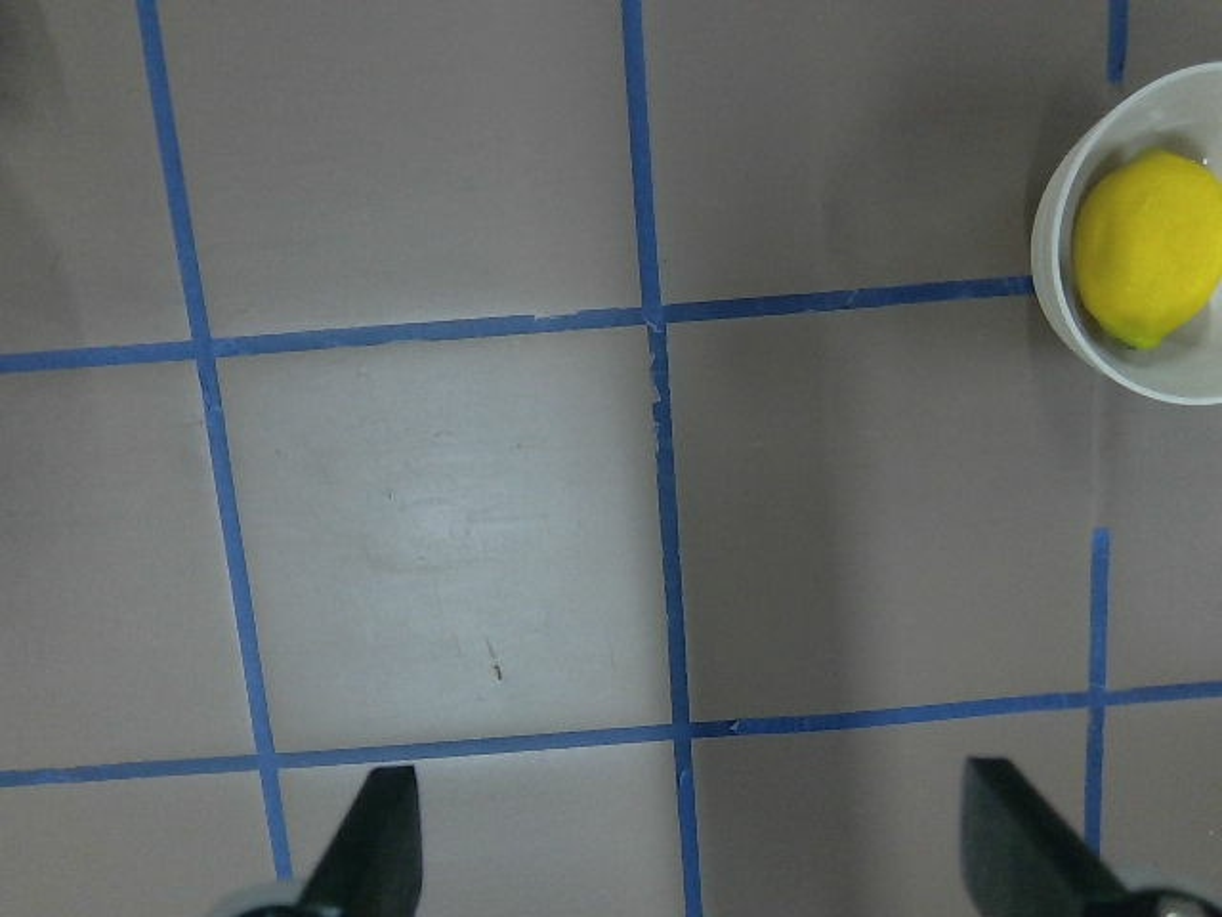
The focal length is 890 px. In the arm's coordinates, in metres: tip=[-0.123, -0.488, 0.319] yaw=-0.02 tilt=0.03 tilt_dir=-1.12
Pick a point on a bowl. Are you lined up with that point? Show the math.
Bowl: at (1053, 287)
Spot straight below the gripper: (633, 481)
Error right in the image ≈ 0.192 m
Error up in the image ≈ 0.097 m
Image right, in the arm's axes = (cos(yaw), sin(yaw)) = (cos(-0.02), sin(-0.02)) = (1.000, -0.020)
Image up, in the arm's axes = (-sin(yaw), cos(yaw)) = (0.020, 1.000)
Move = error right × image right + error up × image up = 0.192 × (1.000, -0.020) + 0.097 × (0.020, 1.000) = (0.194, 0.093) m
New position = tip + move = (-0.123, -0.488) + (0.194, 0.093) = (0.071, -0.395) m
Length of the move = √(0.194² + 0.093²) = 0.215 m
Lined up (within 0.02 m)? 0.215 ≥ 0.02, so no
